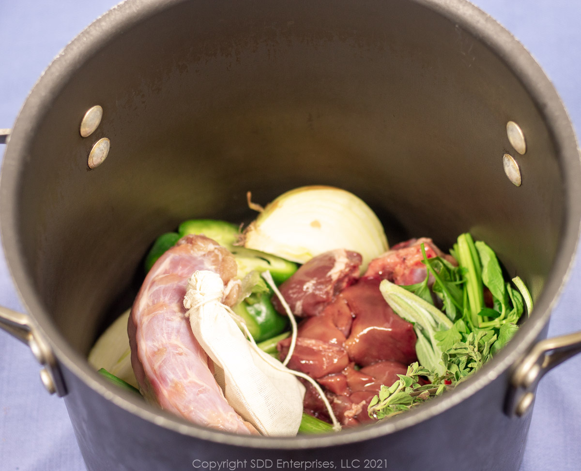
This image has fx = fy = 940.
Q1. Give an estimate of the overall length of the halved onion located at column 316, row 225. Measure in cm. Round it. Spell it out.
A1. Nine centimetres.

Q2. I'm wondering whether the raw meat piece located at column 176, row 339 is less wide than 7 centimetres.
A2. Yes.

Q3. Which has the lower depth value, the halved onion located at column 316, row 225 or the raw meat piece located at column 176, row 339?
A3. The raw meat piece.

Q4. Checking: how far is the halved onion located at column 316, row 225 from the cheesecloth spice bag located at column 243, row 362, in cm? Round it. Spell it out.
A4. Fourteen centimetres.

